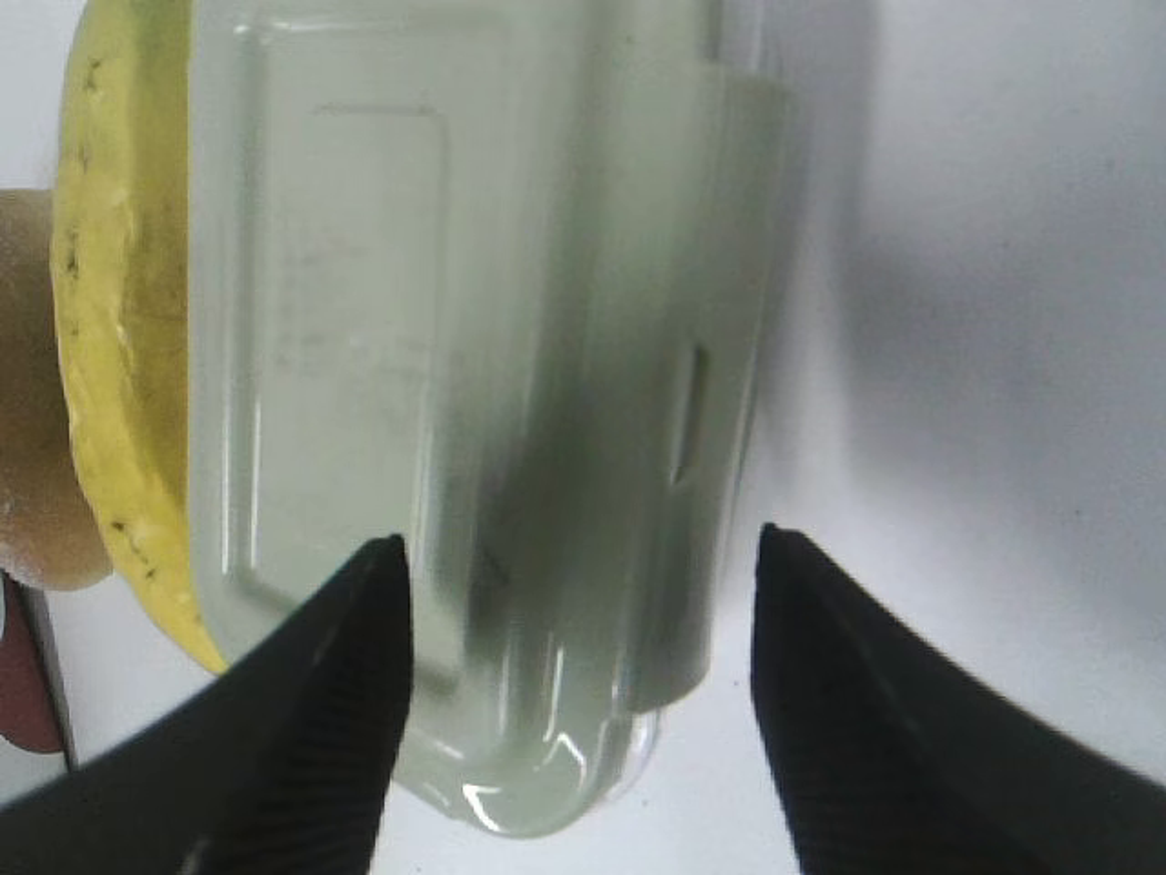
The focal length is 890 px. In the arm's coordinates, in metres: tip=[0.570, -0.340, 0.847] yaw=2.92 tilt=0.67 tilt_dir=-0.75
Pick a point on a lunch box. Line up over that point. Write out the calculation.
Lunch box: at (474, 365)
Spot straight below the gripper: (610, 577)
Error right in the image ≈ -0.019 m
Error up in the image ≈ 0.031 m
Image right, in the arm's axes = (cos(yaw), sin(yaw)) = (cos(2.92), sin(2.92)) = (-0.976, 0.220)
Image up, in the arm's axes = (-sin(yaw), cos(yaw)) = (-0.220, -0.976)
Move = error right * image right + error up * image up = -0.019 * (-0.976, 0.220) + 0.031 * (-0.220, -0.976) = (0.012, -0.034) m
Goal = tip + move = (0.570, -0.340) + (0.012, -0.034) = (0.582, -0.374) m
Length of the move = sqrt(0.012^2 + (-0.034)^2) = 0.036 m
Lined up before moving (within 0.02 m)? 0.036 >= 0.02, so no
